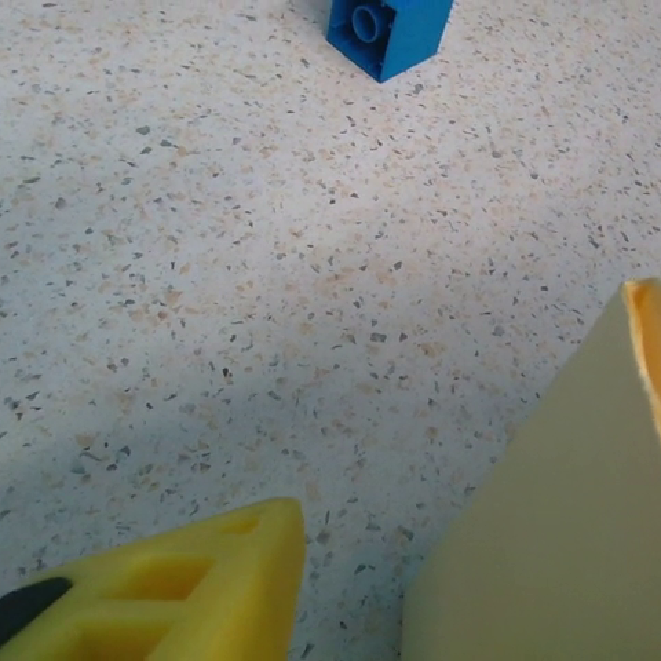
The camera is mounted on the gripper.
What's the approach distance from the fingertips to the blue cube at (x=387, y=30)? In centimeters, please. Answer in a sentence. Looking down the gripper's axis, the fingertips are behind the blue cube at (x=387, y=30) by 17.2 centimeters.
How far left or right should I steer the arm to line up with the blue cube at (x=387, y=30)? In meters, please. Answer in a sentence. For the fingers to line up with the blue cube at (x=387, y=30), the hand should shift 0.012 meters to the left.
